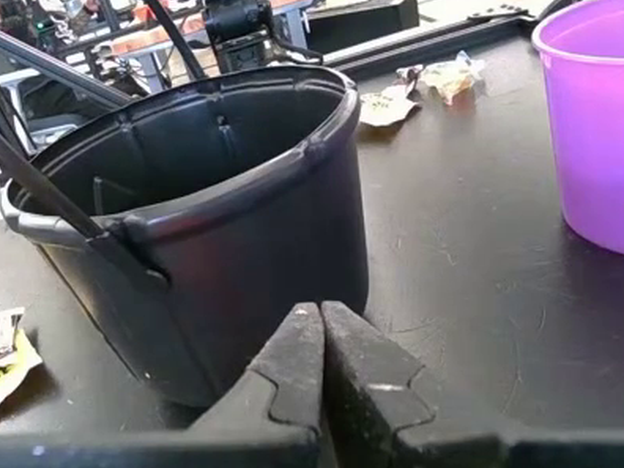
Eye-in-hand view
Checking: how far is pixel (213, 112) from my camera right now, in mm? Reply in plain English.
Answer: Pixel (213, 112) is at a depth of 326 mm.
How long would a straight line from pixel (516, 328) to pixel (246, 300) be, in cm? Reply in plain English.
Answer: A string stretched from pixel (516, 328) to pixel (246, 300) would measure 14.9 cm.
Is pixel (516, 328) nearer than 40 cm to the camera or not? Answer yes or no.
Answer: Yes
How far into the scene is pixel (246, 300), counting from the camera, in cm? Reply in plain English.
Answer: From the lens, pixel (246, 300) is about 20.3 cm away.
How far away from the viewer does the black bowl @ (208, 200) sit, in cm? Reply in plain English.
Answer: From the viewpoint of this photo, the black bowl @ (208, 200) is 17.4 cm away.
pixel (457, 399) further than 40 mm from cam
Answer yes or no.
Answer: Yes
